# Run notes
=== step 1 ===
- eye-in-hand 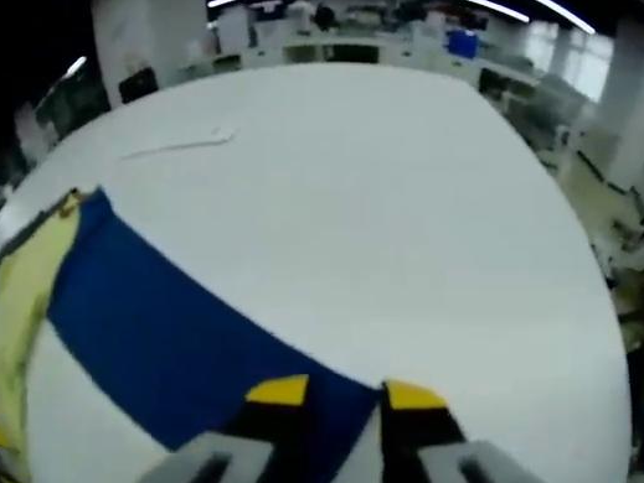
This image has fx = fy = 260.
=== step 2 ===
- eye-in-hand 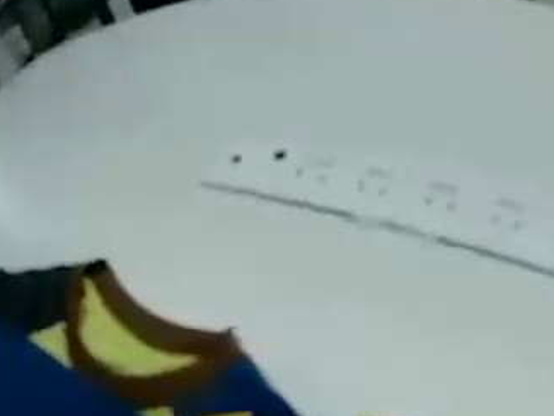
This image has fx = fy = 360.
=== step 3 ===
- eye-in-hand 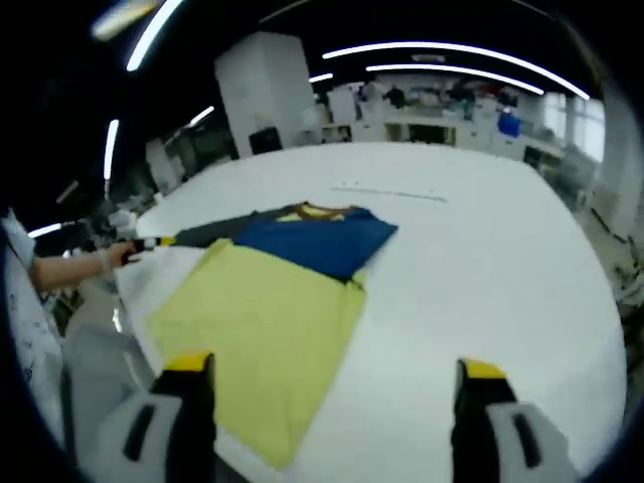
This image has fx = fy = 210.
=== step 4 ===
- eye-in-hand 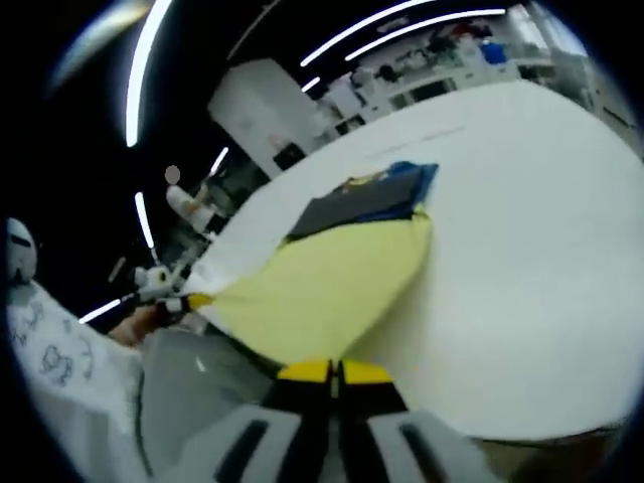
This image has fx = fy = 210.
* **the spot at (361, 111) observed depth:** 78 in
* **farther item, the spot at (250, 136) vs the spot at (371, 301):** the spot at (250, 136)
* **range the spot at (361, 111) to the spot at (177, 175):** 194 in
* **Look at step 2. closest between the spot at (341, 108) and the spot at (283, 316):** the spot at (283, 316)
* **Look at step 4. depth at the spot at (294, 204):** 27 in
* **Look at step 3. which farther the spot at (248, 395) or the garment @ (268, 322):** the garment @ (268, 322)
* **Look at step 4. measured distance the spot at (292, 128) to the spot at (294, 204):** 97 in
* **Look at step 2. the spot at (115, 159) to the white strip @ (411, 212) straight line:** 11 in
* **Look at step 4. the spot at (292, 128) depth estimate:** 97 in
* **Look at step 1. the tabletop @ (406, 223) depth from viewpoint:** 8 in
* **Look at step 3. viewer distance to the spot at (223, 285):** 13 in
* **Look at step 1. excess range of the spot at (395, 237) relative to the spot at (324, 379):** 3 in
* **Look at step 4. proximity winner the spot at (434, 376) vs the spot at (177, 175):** the spot at (434, 376)
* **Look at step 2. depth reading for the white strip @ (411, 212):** 8 in
